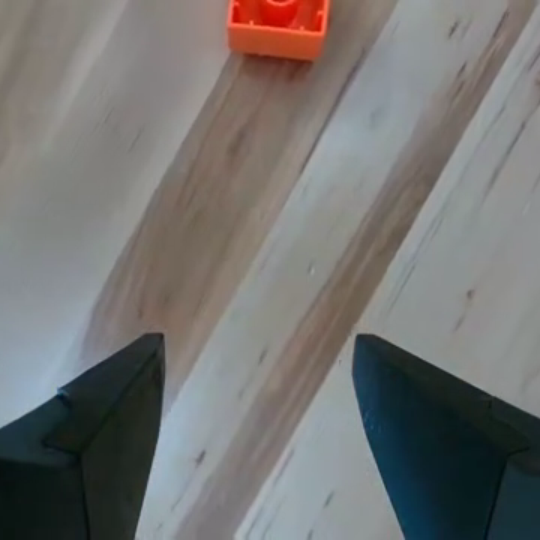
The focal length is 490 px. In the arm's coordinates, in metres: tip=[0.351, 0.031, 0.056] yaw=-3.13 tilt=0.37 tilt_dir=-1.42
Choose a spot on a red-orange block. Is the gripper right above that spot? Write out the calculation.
Red-orange block: at (276, 27)
Where the gripper would land: (260, 329)
Error right in the image ≈ 0.006 m
Error up in the image ≈ 0.102 m
Image right, in the arm's axes = (cos(yaw), sin(yaw)) = (cos(-3.13), sin(-3.13)) = (-1.000, -0.012)
Image up, in the arm's axes = (-sin(yaw), cos(yaw)) = (0.012, -1.000)
Move = error right · image right + error up · image up = 0.006 · (-1.000, -0.012) + 0.102 · (0.012, -1.000) = (-0.005, -0.102) m
New position = tip + move = (0.351, 0.031) + (-0.005, -0.102) = (0.346, -0.071) m
Length of the move = √((-0.005)² + (-0.102)²) = 0.102 m
Lined up (within 0.02 m)? 0.102 ≥ 0.02, so no
